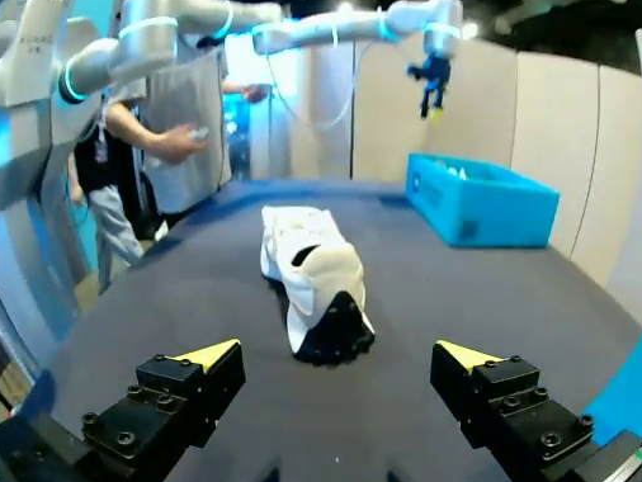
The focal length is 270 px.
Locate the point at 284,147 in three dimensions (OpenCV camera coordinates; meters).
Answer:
(-0.306, -0.772, 2.110)

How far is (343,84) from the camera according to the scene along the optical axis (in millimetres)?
1689

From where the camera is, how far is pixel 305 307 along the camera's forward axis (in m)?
0.248

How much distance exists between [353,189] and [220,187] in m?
0.491

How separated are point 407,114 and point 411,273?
1819 mm

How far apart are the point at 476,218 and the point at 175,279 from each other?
0.569 m

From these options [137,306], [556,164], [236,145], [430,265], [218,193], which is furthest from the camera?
[236,145]

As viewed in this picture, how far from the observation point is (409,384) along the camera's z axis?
8.92 inches

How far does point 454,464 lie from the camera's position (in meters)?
0.139

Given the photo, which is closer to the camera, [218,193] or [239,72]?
[218,193]

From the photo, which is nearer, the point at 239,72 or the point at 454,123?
the point at 239,72

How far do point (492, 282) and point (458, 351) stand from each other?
37.1cm

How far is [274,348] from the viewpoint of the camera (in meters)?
0.279

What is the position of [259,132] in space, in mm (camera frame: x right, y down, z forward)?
(-539, -934, 2132)

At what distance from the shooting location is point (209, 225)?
617 mm

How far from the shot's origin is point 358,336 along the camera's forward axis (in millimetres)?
262

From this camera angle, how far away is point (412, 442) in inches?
6.63

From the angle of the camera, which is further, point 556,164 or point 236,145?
point 236,145

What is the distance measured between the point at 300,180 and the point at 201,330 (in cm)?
79.9

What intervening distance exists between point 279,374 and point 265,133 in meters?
2.188

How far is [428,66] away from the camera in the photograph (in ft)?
1.811

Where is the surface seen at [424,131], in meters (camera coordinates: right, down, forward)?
(0.807, -0.881, 1.883)

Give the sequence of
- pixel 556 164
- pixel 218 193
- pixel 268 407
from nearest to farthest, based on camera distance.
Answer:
1. pixel 268 407
2. pixel 218 193
3. pixel 556 164
